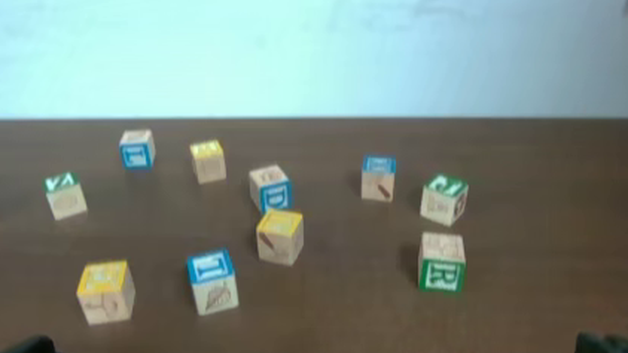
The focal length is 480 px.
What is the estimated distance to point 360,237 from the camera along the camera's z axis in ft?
1.360

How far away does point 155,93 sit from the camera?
0.623 metres

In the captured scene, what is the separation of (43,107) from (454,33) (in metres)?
0.538

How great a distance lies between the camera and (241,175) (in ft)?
1.667

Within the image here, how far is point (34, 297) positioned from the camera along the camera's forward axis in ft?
1.171

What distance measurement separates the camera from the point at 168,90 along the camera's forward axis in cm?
62.0

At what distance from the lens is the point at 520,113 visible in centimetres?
61.9

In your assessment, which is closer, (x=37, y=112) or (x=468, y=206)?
(x=468, y=206)

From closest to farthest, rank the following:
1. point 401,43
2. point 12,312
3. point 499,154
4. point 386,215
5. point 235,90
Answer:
point 12,312, point 386,215, point 499,154, point 401,43, point 235,90

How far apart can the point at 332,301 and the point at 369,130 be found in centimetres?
29.2

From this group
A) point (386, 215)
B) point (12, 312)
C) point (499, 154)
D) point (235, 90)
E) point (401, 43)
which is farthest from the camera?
point (235, 90)

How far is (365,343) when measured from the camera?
1.043ft

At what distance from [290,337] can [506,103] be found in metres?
0.435

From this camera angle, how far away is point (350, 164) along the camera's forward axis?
0.524 meters

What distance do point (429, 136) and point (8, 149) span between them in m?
0.508

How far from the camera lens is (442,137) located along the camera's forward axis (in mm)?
577

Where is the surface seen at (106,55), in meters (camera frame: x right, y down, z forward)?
(-0.261, -0.151, 0.599)

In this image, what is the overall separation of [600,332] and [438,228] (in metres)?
0.143

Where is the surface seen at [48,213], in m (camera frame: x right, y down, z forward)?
(-0.256, 0.036, 0.453)

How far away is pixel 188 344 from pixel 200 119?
0.372 metres

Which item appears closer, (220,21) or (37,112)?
(220,21)

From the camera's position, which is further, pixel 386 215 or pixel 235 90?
pixel 235 90

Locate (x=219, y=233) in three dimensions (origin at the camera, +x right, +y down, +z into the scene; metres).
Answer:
(-0.084, 0.050, 0.423)
